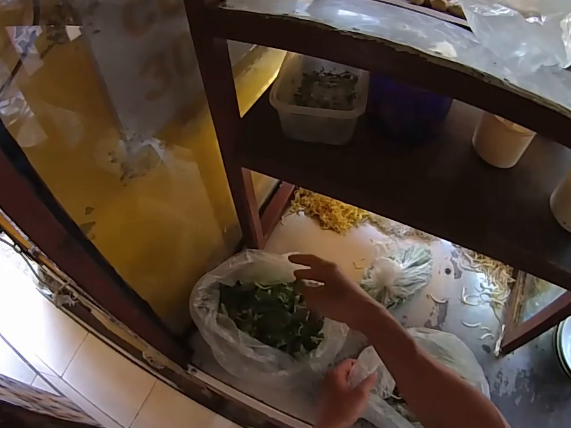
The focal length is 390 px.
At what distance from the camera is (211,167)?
60.0 centimetres

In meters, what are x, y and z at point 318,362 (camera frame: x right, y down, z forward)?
(0.048, 0.218, 0.537)

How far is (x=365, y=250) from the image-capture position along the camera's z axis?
2.431 ft

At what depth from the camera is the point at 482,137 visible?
0.46 meters

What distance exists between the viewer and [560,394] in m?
0.54

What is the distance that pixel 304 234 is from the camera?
0.78m

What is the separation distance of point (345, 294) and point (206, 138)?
292 millimetres

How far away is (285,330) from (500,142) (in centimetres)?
41.5

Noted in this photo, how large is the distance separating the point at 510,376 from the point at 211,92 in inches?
27.00

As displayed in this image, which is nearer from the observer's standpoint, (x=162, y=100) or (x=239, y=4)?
(x=239, y=4)

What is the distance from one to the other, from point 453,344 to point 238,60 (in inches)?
20.66

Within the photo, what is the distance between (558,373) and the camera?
0.57 meters

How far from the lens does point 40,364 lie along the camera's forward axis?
4.276ft

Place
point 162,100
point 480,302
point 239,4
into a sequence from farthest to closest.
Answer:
point 480,302
point 162,100
point 239,4

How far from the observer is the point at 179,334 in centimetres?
64.8

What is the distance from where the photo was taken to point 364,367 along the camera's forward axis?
18.21 inches

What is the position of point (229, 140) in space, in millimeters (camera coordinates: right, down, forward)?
(-73, -97, 501)

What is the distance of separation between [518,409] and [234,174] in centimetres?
64.2

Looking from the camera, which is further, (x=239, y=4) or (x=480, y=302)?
(x=480, y=302)

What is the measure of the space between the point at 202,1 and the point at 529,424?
801 mm

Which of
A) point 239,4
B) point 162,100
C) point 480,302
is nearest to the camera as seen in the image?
point 239,4

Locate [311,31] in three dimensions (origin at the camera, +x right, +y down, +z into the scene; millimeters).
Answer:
(21, -158, 307)
